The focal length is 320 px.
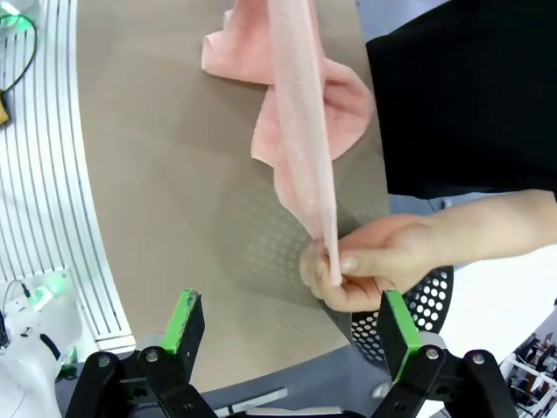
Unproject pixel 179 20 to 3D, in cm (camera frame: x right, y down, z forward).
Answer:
(-18.4, -35.2, 49.9)

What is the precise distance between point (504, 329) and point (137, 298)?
4.348 feet

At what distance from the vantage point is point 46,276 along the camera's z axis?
0.577 metres

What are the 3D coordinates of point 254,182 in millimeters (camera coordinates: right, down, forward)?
(-44, -49, 582)

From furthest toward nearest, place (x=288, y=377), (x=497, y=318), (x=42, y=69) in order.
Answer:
(x=288, y=377)
(x=497, y=318)
(x=42, y=69)

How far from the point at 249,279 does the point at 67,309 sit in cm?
42.7

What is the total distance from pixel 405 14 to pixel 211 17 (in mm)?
1754

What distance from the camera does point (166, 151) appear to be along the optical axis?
1.719 ft

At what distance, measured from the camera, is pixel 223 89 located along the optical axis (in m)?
0.544

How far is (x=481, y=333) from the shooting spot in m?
0.928

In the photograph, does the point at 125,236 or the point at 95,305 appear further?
the point at 95,305

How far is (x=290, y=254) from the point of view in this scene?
62.2cm

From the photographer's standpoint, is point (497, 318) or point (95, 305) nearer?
point (95, 305)

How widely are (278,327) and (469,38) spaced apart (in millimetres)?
659

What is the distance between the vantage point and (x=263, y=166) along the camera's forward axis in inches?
23.03

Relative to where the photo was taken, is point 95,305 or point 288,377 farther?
point 288,377

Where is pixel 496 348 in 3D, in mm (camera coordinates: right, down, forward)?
(899, 570, 994)

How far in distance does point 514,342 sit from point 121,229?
156.4 cm

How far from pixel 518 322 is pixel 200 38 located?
155.0 centimetres

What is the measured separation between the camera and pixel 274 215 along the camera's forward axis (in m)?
0.602

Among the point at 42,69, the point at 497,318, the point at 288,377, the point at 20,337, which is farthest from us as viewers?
the point at 288,377

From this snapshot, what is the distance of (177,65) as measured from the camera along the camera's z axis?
1.677 ft

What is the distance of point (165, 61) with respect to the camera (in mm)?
503
